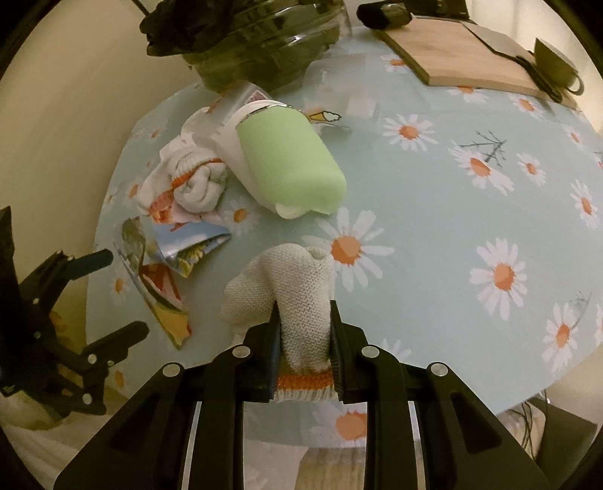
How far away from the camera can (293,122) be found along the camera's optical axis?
0.16 m

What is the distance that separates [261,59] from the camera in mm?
186

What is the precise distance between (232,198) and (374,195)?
0.451ft

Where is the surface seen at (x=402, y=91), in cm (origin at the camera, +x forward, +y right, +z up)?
(20.3, 11.8, 18.4)

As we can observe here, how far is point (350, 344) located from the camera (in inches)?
3.28

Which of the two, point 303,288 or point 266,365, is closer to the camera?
point 266,365

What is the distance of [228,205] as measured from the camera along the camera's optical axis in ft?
0.74

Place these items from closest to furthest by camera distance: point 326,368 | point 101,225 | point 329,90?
point 326,368
point 329,90
point 101,225

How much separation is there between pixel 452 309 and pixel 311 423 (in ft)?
0.44

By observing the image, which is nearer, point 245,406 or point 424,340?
point 424,340

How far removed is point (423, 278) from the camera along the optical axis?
150mm

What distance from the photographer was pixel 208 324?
19.4cm

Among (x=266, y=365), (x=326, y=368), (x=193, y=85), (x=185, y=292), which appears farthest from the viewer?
(x=193, y=85)

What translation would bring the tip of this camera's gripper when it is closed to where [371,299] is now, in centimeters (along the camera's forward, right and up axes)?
(2.9, 4.9, 0.1)

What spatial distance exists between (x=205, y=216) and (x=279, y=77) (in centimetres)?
18.4

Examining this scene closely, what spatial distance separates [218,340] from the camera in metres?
0.19

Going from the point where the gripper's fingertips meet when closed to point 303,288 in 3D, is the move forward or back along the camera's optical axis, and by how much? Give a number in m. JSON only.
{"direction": "back", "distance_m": 0.026}

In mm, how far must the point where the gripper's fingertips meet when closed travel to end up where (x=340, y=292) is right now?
47

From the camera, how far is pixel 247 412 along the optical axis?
15.9 cm

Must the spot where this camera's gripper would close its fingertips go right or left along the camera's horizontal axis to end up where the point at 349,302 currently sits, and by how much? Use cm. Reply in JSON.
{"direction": "right", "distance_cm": 3.4}

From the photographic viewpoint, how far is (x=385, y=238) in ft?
0.55

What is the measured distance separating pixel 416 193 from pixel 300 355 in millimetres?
151

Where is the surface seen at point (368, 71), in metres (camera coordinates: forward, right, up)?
(0.229, 0.090, 0.237)

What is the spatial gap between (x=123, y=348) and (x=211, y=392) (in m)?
0.10

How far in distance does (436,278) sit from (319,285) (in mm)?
99

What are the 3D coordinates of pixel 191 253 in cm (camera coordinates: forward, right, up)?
(18.7, -9.5, -0.2)
